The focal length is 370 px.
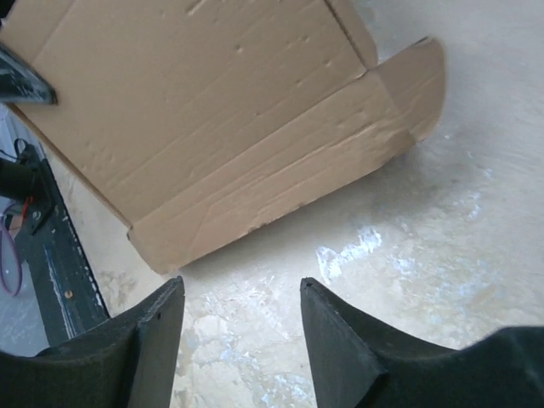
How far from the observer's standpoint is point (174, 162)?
30.2 cm

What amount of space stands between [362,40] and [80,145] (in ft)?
0.789

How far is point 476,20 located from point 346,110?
0.501 ft

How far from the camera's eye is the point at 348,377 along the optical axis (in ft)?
0.270

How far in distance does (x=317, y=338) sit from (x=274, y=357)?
21.9 centimetres

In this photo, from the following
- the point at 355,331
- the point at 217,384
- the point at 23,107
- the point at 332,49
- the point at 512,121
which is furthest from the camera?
the point at 217,384

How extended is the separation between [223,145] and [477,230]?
7.52 inches

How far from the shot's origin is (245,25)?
0.233m

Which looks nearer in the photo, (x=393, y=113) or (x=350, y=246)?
(x=393, y=113)

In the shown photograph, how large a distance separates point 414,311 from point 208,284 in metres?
0.197

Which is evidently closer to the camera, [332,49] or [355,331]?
[355,331]

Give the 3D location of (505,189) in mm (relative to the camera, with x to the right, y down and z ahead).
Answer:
(159, -10, 261)

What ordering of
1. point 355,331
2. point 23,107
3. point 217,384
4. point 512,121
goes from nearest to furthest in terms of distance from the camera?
point 355,331
point 512,121
point 23,107
point 217,384

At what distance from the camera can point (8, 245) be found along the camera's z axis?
0.626 meters

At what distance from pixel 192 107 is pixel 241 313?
0.191m

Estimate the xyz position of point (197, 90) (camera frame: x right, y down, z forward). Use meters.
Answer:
(-0.054, -0.082, 0.264)

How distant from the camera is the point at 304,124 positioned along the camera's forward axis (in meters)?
0.259

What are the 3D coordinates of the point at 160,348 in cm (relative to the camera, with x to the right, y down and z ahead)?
(-3.2, 4.2, 10.3)

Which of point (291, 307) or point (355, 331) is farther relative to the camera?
point (291, 307)

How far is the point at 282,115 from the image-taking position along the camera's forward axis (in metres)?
0.260

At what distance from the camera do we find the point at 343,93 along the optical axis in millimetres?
242

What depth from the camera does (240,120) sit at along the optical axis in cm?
26.9

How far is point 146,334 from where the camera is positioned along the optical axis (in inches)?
3.55
